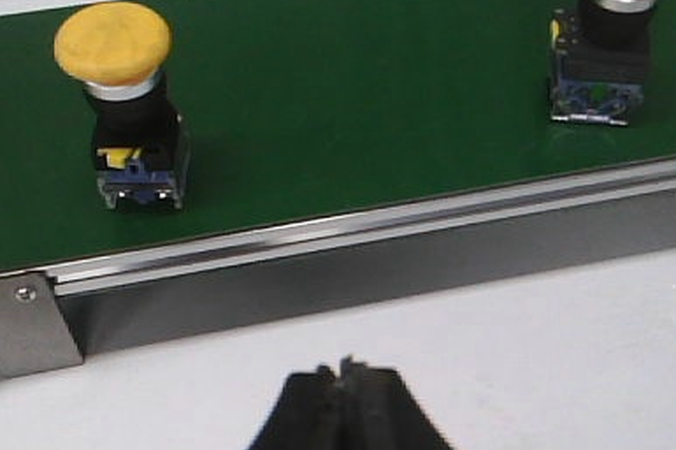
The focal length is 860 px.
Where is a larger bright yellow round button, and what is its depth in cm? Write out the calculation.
Location: (111, 41)
Opposite edges: (55, 43), (169, 43)
Span in the image = 169 − 55 = 114 px
Actual span ≈ 3.8 cm
Distance = focal length × actual span ÷ span in the image = 860 × 3.8 ÷ 114 = 28.7 cm
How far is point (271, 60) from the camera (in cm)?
39.0
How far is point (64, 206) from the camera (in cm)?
33.9
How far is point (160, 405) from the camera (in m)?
0.36
